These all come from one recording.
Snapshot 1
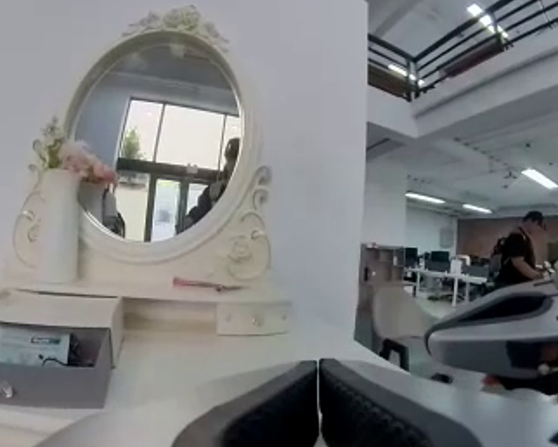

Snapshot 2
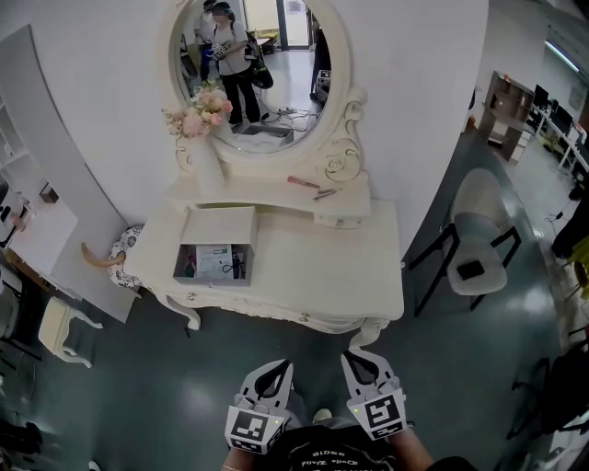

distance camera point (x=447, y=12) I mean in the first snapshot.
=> ~238.2 cm
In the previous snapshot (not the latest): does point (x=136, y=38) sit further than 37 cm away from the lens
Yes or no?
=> Yes
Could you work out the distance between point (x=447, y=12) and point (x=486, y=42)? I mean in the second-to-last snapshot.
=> ~72.7 cm
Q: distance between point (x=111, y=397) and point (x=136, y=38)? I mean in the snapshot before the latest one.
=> ~81.5 cm
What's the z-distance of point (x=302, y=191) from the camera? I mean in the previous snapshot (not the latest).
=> ~75.3 cm
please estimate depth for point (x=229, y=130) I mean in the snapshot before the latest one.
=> ~71.7 cm
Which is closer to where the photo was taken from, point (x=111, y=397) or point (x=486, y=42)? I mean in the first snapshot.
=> Point (x=111, y=397)
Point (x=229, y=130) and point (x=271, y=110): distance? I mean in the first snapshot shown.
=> ~13.3 cm
